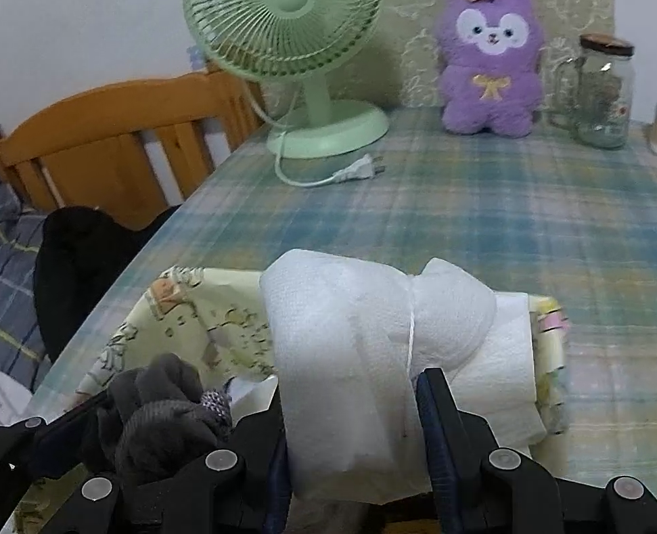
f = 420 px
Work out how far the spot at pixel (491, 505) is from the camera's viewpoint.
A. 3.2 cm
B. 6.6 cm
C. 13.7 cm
B
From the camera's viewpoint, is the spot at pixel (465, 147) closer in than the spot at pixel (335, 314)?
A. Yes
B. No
B
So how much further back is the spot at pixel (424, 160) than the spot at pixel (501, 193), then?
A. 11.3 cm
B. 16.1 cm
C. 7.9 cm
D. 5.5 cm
C
